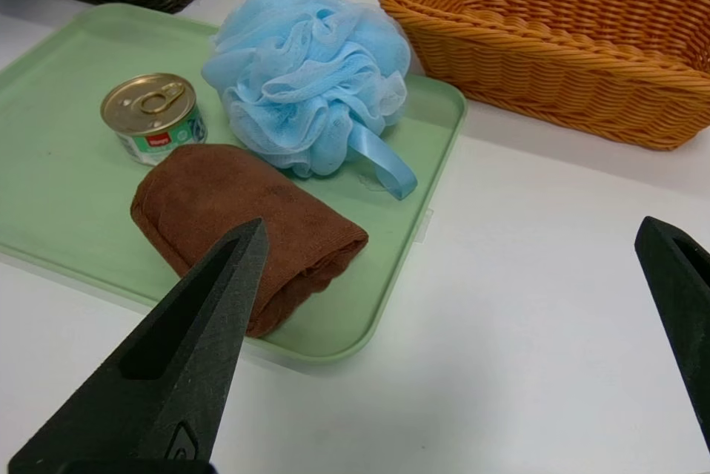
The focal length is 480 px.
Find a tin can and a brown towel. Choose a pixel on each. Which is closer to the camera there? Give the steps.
Tin can: at (149, 107), depth ≈ 34.4 cm
Brown towel: at (212, 188), depth ≈ 27.6 cm
Compare the depths: 27.6 < 34.4
Answer: brown towel
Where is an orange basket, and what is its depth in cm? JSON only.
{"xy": [623, 60], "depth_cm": 31.2}
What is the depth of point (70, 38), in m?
0.438
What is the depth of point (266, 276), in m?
0.250
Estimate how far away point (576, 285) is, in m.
0.317
